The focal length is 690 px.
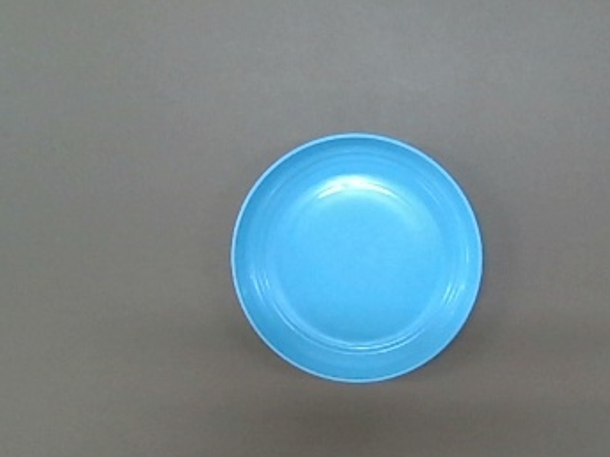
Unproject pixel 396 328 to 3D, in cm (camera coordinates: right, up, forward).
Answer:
(7.5, -8.2, 55.6)

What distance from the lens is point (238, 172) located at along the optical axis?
572 millimetres

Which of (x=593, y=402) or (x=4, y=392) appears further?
(x=4, y=392)

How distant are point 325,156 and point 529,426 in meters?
0.281

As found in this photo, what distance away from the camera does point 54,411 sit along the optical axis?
609mm

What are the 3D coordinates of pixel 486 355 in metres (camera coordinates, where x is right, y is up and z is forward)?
(0.151, -0.105, 0.555)

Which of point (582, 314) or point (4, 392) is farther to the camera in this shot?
point (4, 392)

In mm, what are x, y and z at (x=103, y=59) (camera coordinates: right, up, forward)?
(-161, 136, 580)

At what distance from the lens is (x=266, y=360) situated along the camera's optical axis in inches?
22.87

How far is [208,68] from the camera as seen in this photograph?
569mm

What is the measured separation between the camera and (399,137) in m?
0.553

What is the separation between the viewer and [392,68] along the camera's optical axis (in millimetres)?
550

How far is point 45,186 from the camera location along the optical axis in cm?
59.5

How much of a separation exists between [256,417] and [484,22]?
0.375 metres

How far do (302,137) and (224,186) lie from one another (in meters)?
0.076

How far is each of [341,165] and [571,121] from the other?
18.7 cm

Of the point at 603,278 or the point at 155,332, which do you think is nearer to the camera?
the point at 603,278

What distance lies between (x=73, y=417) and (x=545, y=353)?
40.6 centimetres

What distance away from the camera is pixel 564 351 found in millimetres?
547

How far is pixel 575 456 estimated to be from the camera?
1.810ft

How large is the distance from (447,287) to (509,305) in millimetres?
56
